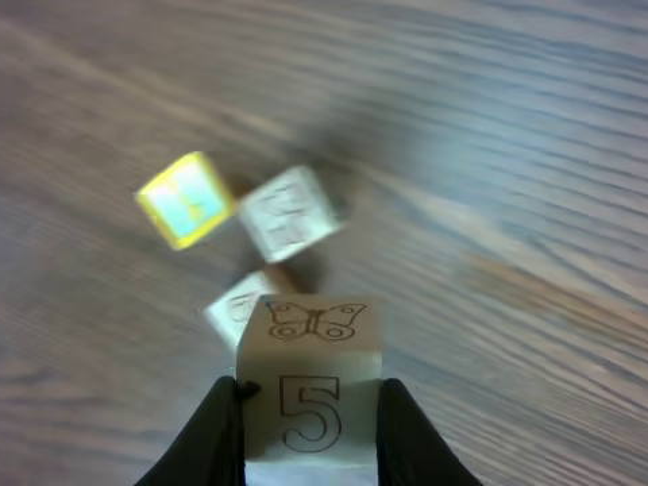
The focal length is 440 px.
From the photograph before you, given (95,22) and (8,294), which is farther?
(8,294)

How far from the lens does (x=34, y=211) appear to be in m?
0.217

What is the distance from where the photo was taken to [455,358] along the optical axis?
20.3 centimetres

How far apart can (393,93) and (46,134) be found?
16.6 cm

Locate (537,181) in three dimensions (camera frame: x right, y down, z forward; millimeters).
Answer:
(92, -26, 187)

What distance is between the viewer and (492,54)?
0.182 metres

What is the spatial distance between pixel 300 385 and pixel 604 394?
176 millimetres

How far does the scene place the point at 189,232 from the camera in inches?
7.00

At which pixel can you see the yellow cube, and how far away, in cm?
[185,200], 17.6 cm

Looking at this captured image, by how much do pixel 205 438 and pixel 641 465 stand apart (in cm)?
22.2

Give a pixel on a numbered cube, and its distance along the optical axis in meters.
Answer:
(308,378), 0.087 meters

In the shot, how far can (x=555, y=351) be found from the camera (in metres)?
0.197

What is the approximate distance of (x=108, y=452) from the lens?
234 millimetres

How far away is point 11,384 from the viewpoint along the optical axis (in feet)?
0.769

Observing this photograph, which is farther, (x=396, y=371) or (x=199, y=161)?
(x=396, y=371)

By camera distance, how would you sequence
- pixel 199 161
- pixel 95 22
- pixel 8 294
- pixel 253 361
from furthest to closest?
pixel 8 294 > pixel 95 22 > pixel 199 161 > pixel 253 361

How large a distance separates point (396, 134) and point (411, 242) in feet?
0.158

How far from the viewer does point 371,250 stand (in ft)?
0.656

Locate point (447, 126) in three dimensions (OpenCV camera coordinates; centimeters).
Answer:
(5.3, -5.0, 18.8)
